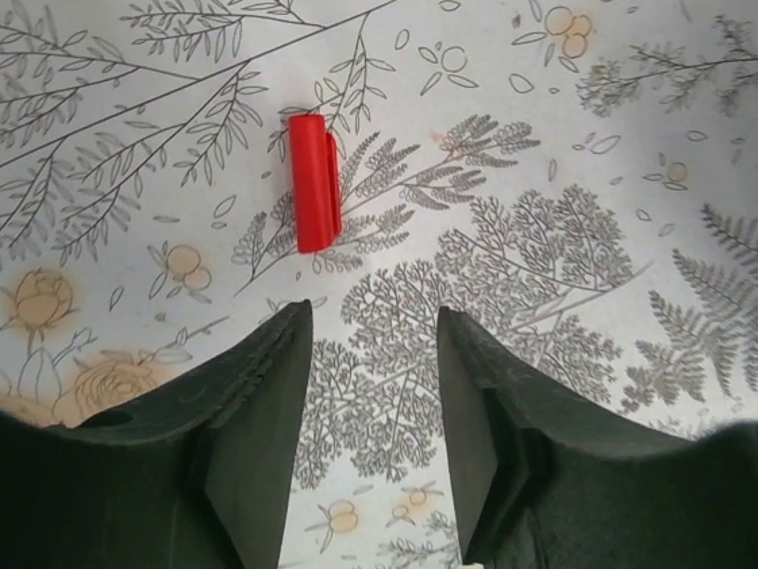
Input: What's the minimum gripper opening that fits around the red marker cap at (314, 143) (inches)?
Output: 0.6 inches
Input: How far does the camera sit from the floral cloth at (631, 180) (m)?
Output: 0.207 metres
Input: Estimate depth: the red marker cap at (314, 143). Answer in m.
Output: 0.174 metres
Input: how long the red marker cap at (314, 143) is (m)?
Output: 0.041 metres
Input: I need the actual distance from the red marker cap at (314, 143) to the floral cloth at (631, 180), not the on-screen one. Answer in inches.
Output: 4.5 inches
